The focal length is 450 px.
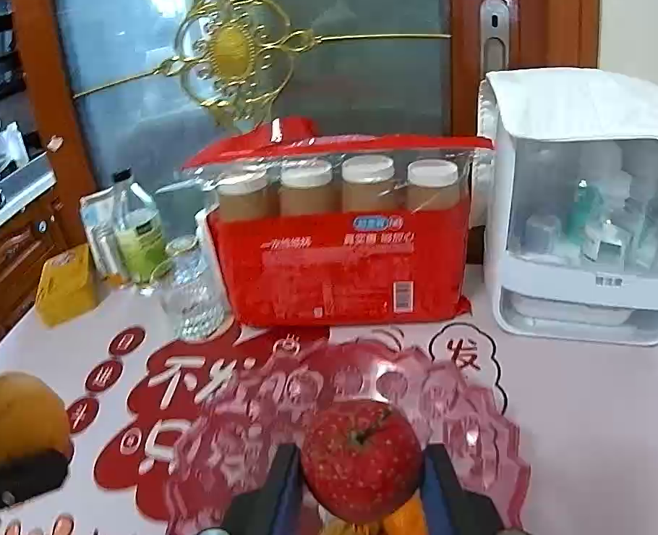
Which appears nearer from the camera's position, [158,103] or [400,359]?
[400,359]

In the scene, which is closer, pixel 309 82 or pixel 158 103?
pixel 309 82

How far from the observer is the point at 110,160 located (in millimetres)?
700

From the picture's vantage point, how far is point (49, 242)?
152.5 cm

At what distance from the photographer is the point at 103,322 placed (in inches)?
24.34

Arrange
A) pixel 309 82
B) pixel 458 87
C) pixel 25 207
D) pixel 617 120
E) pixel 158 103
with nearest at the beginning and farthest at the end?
pixel 617 120, pixel 458 87, pixel 309 82, pixel 158 103, pixel 25 207

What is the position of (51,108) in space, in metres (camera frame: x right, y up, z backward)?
(-0.482, 0.296, -0.629)

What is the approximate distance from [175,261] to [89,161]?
0.918 feet

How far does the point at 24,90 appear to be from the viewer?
5.781 feet

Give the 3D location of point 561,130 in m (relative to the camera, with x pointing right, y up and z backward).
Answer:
(0.202, 0.130, -0.344)

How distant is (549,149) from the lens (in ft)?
1.225

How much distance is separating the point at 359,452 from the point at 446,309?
43.7 centimetres

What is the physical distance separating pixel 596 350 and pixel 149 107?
28.64 inches

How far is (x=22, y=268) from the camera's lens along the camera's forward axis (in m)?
1.376

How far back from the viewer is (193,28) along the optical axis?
21.99 inches

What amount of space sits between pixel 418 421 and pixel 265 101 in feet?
1.548

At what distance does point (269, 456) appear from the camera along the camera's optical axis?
0.369 metres

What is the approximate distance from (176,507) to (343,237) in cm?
30.9

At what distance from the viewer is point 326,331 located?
0.535 m

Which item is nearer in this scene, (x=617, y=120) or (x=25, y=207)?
(x=617, y=120)

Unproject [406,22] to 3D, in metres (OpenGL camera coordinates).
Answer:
(0.094, 0.327, -0.514)

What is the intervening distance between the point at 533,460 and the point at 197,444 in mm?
302

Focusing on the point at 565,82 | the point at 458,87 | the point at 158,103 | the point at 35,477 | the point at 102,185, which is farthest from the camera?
the point at 102,185
